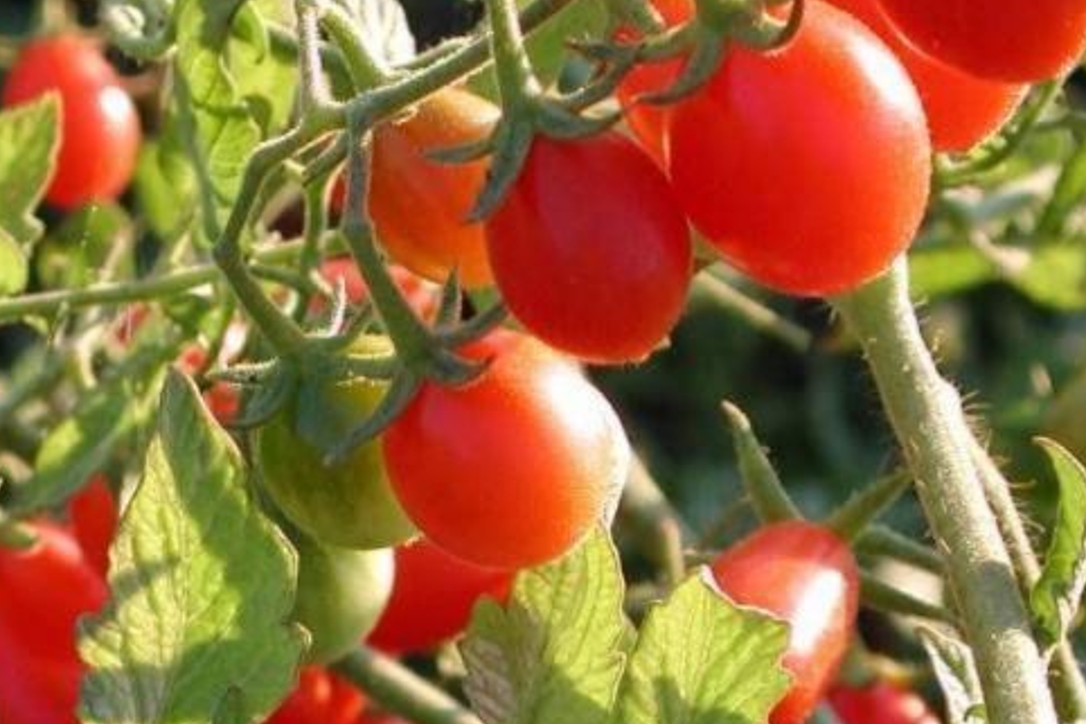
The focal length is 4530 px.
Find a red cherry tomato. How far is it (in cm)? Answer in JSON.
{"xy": [805, 159], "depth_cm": 44.1}
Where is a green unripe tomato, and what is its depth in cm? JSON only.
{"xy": [323, 481], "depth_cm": 48.8}
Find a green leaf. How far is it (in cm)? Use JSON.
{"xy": [188, 630], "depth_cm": 45.5}
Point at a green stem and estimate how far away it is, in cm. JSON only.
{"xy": [1012, 670], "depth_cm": 46.2}
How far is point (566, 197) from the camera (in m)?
0.447
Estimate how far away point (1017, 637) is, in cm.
46.8
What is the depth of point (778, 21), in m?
0.452
